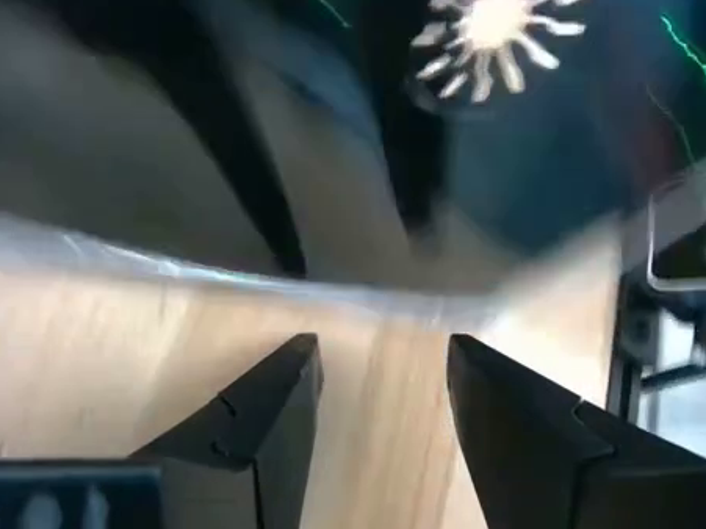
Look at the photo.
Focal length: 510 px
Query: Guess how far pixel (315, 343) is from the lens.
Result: That's 10.0 cm.
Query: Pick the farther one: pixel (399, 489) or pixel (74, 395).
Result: It would be pixel (399, 489).
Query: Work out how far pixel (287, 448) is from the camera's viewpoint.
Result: It's 7.4 cm away.
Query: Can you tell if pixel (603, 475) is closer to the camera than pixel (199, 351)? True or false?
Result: true
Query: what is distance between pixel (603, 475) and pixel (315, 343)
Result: The distance is about 5.7 cm.
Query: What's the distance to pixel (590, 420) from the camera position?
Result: Somewhere near 6.9 cm.
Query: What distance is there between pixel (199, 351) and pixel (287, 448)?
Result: Best guess: 3.6 cm.
